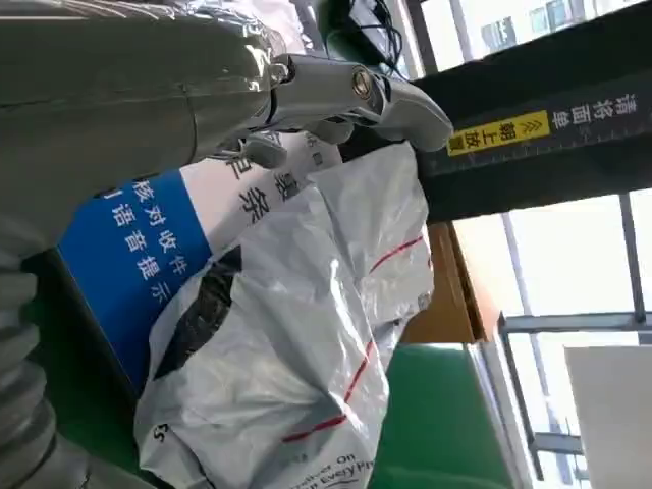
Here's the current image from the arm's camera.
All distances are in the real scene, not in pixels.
straight-line distance the spot at pixel [454, 308] to the spot at pixel [403, 155]: 0.244 meters
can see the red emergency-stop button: No
parcel position in the image: [302, 337]
the board at [133, 246] camera distance: 0.267 meters
